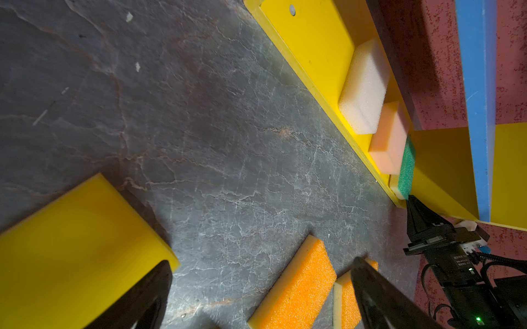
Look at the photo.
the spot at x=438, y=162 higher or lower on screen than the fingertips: Higher
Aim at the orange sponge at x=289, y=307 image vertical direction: Down
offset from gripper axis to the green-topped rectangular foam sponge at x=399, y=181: Right: 28.0 cm, down: 10.8 cm
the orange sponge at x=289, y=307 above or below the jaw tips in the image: Below
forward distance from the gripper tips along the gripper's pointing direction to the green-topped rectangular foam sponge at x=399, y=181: 25.1 cm
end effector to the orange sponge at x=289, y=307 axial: 4.9 cm
